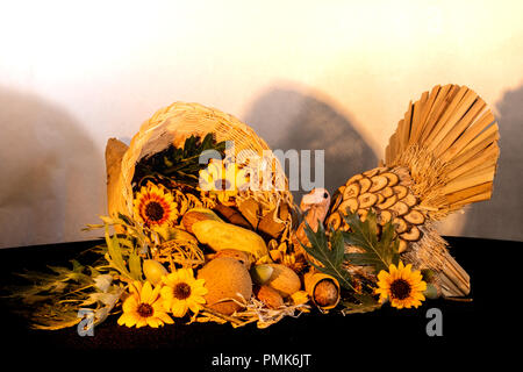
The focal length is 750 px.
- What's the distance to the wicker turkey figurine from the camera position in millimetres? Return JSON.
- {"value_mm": 883}
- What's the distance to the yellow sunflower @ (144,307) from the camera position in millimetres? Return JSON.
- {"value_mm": 785}
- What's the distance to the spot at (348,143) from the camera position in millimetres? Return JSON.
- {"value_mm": 1295}
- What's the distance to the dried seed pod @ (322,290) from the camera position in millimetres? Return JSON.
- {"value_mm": 813}
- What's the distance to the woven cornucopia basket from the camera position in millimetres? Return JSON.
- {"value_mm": 1004}
